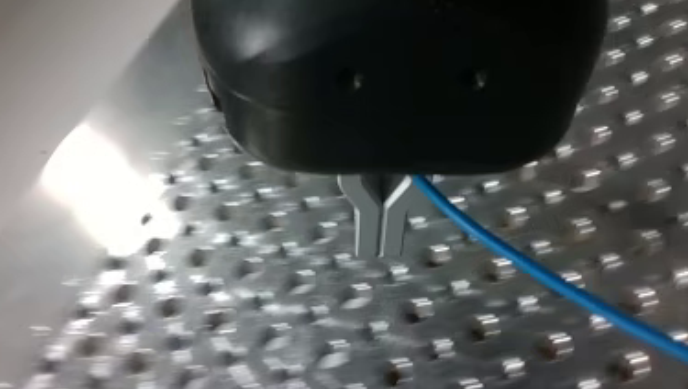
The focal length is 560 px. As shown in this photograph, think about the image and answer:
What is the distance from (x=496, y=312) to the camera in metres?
0.168

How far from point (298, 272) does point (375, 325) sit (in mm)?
33

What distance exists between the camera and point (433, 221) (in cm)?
19.1

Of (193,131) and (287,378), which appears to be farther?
(193,131)

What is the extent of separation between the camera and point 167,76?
0.265 metres

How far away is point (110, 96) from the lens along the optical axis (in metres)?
0.264

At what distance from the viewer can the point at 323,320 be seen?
0.176 meters

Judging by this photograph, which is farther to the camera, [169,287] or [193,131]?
[193,131]

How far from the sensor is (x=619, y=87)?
0.211m

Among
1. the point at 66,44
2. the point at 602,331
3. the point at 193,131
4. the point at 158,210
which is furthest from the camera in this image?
the point at 66,44

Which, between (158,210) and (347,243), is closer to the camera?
(347,243)

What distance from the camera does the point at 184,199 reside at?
0.218 meters

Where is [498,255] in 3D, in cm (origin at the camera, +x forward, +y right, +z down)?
(17.9, 4.9, 2.0)

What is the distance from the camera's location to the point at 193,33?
281 mm

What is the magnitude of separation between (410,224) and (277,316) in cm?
5.5

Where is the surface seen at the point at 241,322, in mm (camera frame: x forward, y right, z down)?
(181, -34, 42)

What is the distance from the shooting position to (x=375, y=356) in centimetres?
16.6

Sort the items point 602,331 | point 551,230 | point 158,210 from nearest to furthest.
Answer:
1. point 602,331
2. point 551,230
3. point 158,210

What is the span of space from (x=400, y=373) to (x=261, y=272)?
0.060 metres

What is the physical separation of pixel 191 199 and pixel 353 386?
0.099 m

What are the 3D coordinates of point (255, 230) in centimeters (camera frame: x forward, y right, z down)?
(20.3, -3.2, 1.3)

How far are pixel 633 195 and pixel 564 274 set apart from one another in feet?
0.125

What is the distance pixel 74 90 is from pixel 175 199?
3.98 inches
